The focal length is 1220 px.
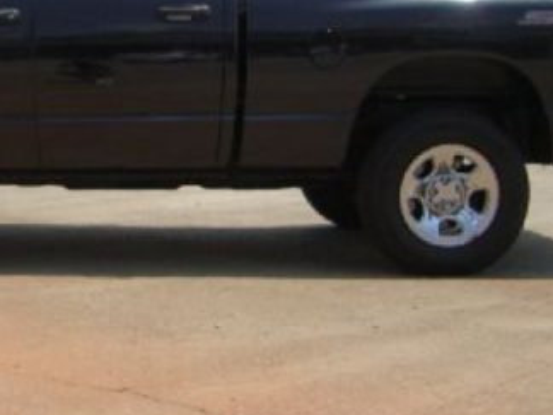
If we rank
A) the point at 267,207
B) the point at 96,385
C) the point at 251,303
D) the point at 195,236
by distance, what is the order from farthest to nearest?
the point at 267,207, the point at 195,236, the point at 251,303, the point at 96,385

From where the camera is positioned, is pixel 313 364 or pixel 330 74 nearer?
pixel 313 364

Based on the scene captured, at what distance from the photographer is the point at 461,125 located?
21.9 ft

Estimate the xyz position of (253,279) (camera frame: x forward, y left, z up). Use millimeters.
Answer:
(6472, 124, -377)

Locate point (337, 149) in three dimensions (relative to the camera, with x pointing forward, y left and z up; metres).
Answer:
(6.62, -0.32, 0.31)

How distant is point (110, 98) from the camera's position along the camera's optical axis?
249 inches

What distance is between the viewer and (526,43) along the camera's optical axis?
658 cm

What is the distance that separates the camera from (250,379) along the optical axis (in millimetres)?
4606

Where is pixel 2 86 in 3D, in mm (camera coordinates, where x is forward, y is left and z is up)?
(6239, 1429, 633)

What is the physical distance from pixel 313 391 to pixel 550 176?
840cm

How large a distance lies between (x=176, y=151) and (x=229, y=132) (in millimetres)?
298

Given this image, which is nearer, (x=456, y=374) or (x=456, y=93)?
(x=456, y=374)

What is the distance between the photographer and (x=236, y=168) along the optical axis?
6.59m

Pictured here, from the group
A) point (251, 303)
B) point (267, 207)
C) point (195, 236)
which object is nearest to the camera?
point (251, 303)

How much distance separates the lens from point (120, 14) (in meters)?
6.29

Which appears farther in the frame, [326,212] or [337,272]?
[326,212]

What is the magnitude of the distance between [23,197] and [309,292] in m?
3.95

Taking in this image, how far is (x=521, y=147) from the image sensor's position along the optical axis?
708 cm

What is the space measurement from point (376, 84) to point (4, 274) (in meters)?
2.22

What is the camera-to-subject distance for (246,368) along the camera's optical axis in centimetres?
476

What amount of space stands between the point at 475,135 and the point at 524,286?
2.72ft

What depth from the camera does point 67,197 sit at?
31.3ft

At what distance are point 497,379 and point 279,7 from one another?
248 centimetres
